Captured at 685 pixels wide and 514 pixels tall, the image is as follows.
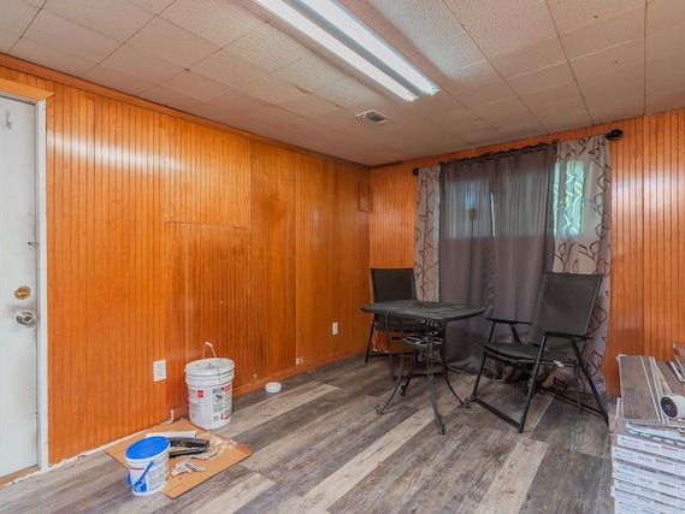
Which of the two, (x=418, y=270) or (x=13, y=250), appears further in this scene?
(x=418, y=270)

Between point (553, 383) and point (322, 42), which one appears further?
point (553, 383)

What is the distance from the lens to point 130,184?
2.39 m

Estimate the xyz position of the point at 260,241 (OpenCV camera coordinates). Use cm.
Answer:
(-77, -15, 331)

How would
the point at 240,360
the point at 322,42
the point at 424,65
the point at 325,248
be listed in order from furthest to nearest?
the point at 325,248 > the point at 240,360 > the point at 424,65 > the point at 322,42

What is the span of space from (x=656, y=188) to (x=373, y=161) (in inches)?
103

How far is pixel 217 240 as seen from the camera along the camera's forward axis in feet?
9.60

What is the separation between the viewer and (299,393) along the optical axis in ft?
10.4

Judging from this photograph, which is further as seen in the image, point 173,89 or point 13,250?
point 173,89

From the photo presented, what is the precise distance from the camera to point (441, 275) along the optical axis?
13.1 ft

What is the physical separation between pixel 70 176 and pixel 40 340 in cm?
99

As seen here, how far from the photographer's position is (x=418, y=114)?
287 cm

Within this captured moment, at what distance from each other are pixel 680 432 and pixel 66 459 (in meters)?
3.23

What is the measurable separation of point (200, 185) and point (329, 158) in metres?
1.70

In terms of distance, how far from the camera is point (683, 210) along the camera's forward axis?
2.87 m

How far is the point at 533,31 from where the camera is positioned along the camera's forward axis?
1.81 metres

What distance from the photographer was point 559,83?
2.39 metres

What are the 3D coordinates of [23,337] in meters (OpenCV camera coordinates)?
(-1.84, 0.46, 1.98)

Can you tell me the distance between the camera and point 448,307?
3092mm

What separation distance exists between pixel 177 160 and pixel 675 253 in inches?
154

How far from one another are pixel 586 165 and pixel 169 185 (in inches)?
137

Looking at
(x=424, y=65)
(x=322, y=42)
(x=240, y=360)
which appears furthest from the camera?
(x=240, y=360)

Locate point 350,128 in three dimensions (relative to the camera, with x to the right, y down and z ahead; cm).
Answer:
(7, -113, 314)
